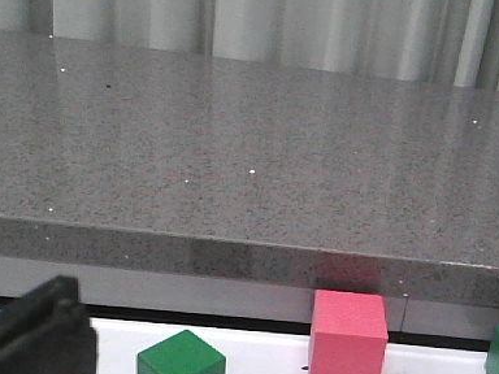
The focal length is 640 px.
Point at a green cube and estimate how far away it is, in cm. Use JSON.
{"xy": [179, 369], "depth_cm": 46.5}
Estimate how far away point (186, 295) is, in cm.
58.0
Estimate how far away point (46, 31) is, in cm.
113.3
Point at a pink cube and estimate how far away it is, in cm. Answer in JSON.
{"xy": [347, 346], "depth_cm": 51.0}
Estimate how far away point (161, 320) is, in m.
0.592
